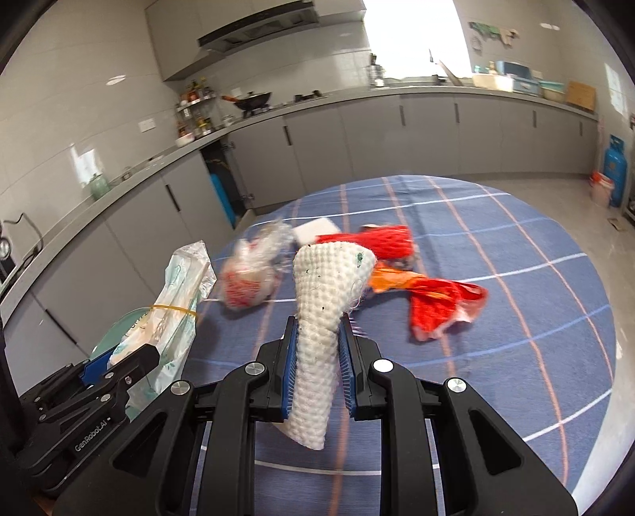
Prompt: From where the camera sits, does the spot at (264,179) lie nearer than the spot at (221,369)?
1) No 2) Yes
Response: 1

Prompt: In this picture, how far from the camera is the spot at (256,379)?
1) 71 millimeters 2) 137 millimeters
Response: 1

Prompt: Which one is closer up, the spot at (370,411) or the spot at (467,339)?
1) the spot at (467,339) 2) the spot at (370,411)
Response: 2

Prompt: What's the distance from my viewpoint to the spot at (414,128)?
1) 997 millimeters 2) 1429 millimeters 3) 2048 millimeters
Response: 2

